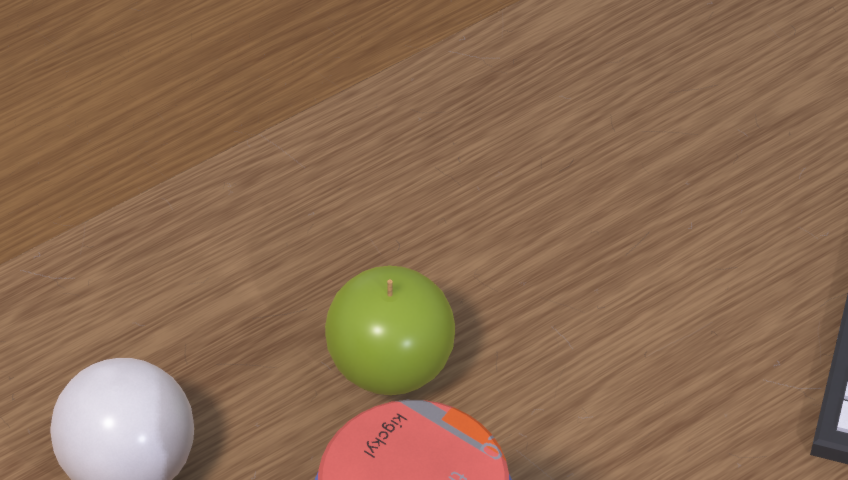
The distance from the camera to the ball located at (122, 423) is 41 in.
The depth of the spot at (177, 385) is 42 in.
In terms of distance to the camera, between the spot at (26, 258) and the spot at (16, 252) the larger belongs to the spot at (16, 252).
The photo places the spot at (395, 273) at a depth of 43 in.
